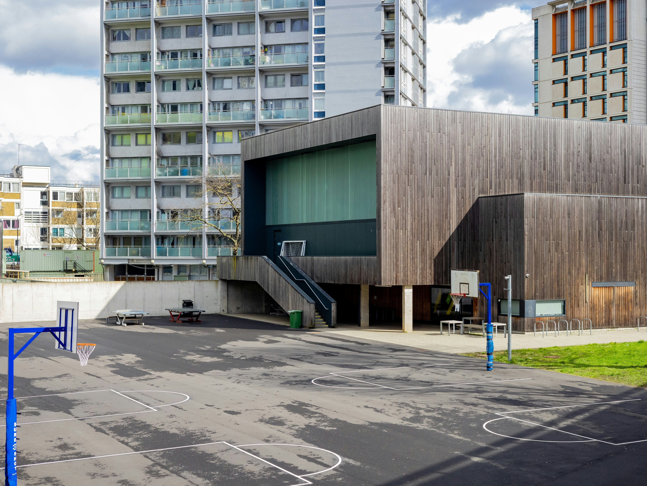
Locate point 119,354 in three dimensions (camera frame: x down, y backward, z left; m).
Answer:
(4.36, -25.44, 7.99)

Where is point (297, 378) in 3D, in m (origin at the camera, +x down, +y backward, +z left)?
(4.25, -20.42, 0.80)

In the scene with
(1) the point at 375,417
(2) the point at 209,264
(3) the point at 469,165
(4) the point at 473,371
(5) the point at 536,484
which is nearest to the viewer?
(5) the point at 536,484

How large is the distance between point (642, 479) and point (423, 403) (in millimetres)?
6367

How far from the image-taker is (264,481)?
1095 centimetres

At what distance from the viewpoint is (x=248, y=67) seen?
67.2 meters

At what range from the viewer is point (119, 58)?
71.2m

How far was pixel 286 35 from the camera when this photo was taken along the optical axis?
222 ft

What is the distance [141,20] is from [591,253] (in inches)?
2138

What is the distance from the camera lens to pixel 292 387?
62.3ft

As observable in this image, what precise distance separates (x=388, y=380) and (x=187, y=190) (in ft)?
172

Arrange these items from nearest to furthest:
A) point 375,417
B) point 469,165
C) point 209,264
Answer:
point 375,417 < point 469,165 < point 209,264

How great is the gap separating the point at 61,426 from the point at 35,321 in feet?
83.4

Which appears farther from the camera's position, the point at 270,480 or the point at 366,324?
the point at 366,324

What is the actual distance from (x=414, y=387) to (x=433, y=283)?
1616 centimetres

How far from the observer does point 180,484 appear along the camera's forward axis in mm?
10805

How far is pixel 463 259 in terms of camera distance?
3522cm

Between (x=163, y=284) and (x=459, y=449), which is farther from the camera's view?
(x=163, y=284)

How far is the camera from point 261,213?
45781mm

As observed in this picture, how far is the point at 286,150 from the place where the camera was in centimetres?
4125

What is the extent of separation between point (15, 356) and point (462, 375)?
1466 cm

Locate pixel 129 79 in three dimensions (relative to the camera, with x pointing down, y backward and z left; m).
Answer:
(-17.83, -70.88, 21.13)

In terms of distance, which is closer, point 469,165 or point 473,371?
point 473,371
